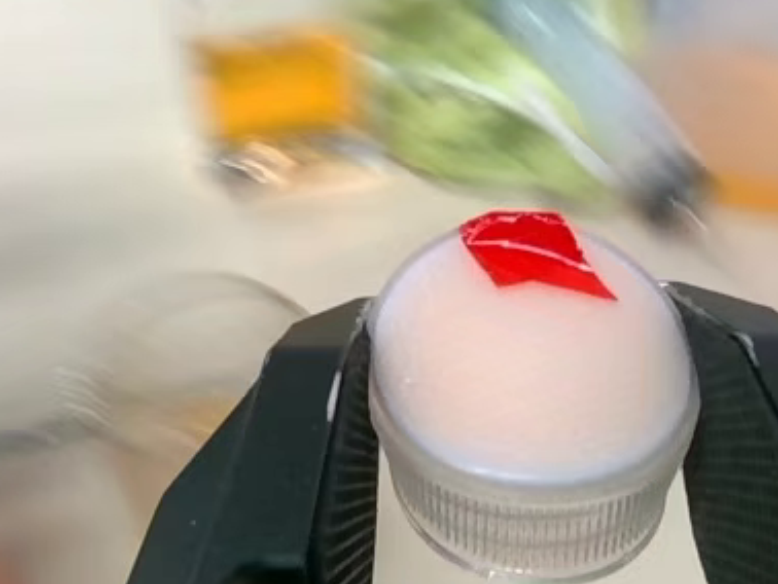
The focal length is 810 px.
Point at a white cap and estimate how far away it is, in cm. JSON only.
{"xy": [534, 397], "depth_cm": 7.6}
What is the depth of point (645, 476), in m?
0.07
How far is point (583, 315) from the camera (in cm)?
8.3
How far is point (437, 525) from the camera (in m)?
0.08
